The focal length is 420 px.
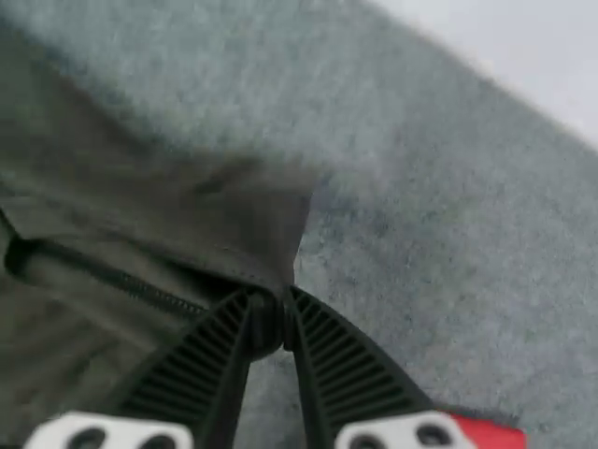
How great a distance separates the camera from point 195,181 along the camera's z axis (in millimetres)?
244

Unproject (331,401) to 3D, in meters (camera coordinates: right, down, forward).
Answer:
(0.005, 0.037, 0.088)

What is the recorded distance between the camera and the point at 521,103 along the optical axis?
34.0 cm

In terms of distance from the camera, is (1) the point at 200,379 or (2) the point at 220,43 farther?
(2) the point at 220,43

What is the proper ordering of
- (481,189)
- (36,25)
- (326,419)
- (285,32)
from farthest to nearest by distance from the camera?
1. (481,189)
2. (285,32)
3. (36,25)
4. (326,419)

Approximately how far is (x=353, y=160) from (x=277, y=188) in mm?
61

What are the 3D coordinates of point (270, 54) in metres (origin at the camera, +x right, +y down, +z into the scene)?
(-0.025, -0.114, 0.283)

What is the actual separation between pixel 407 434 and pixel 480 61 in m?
0.321

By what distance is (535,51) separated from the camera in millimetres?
296

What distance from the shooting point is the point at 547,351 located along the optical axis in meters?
0.329

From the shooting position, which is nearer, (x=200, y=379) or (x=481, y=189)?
(x=200, y=379)

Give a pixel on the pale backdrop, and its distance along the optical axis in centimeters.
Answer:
(533, 57), 30.1 centimeters

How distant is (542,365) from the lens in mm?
326

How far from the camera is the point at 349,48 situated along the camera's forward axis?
300mm

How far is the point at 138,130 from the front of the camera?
0.253 metres

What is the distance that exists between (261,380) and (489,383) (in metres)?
0.170

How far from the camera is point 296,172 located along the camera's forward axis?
281 millimetres

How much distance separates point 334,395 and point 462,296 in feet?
0.808
